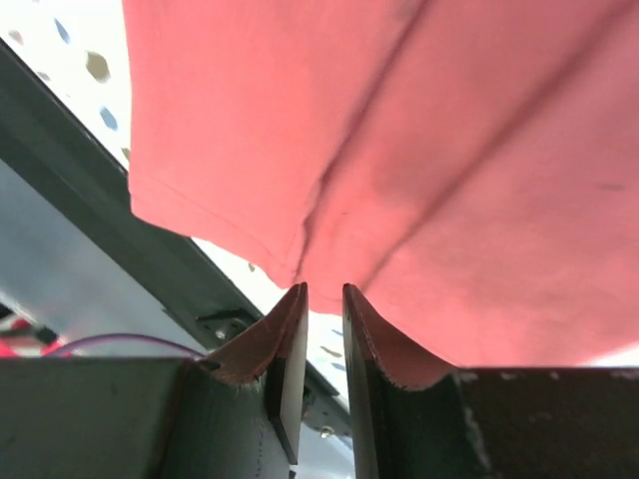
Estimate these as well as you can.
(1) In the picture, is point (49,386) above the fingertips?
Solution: no
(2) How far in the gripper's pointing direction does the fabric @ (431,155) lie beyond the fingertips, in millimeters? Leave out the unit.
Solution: 52
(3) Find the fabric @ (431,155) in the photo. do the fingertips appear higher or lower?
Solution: lower
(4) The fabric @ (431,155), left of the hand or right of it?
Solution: right
